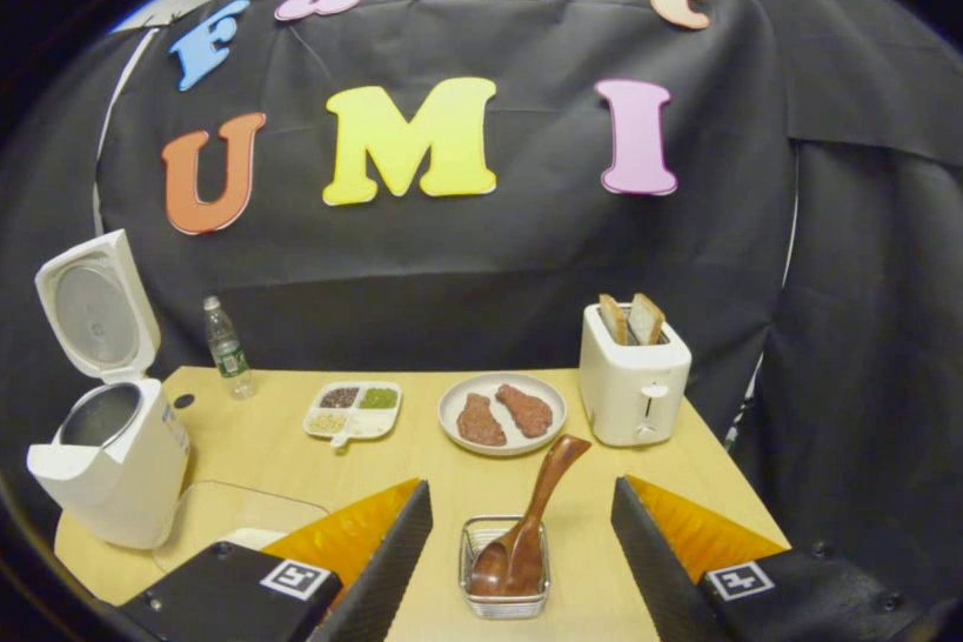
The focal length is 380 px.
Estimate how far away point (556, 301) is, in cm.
80.5
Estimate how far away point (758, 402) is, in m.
0.930
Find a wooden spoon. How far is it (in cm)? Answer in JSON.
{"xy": [510, 562], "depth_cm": 25.9}
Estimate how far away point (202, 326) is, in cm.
68.9
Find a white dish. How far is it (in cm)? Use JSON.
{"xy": [485, 382], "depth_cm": 66.4}
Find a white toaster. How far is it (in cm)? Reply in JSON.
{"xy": [630, 374], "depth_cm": 46.1}
